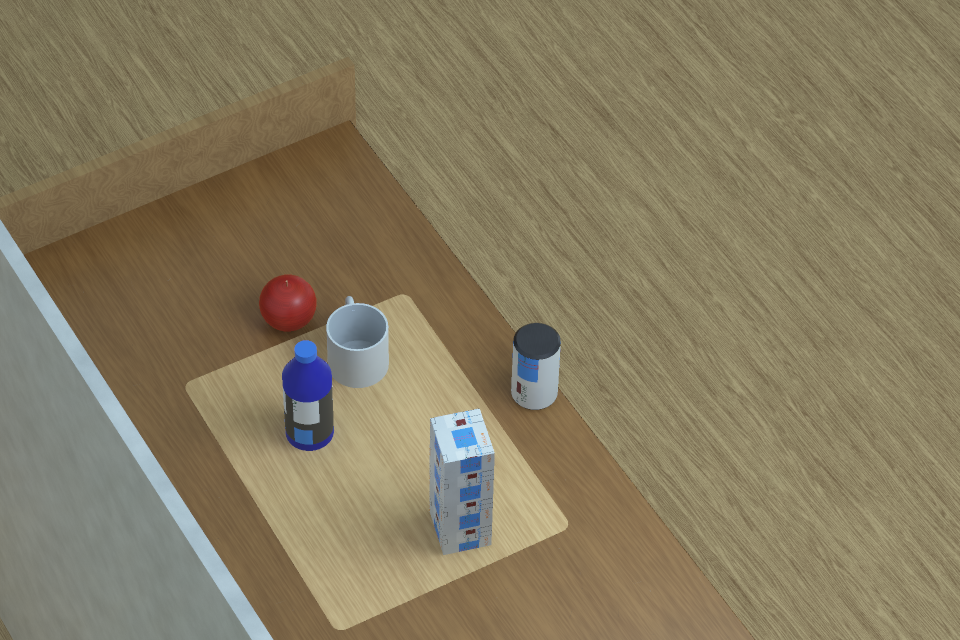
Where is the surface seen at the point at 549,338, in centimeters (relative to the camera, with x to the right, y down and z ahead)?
(9.7, 2.6, 381.9)

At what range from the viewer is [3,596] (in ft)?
14.26

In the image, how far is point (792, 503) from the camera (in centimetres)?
463.5

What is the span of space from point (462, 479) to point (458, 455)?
45 millimetres

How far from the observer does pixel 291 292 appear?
12.882 ft

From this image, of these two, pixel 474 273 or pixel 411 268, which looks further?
pixel 474 273

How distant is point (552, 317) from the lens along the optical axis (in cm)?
488.7

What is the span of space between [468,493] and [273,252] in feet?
2.04

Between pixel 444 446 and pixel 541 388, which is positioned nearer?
pixel 444 446

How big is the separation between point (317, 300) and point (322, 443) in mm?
270

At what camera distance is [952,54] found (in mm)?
5328

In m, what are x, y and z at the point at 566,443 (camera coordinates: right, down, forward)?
(0.121, 0.173, 3.856)

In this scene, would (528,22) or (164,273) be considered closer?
(164,273)

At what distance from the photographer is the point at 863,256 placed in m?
4.99

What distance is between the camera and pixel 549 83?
525.9cm

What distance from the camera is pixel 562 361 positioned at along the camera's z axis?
15.823 ft

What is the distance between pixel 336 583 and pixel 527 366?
407mm
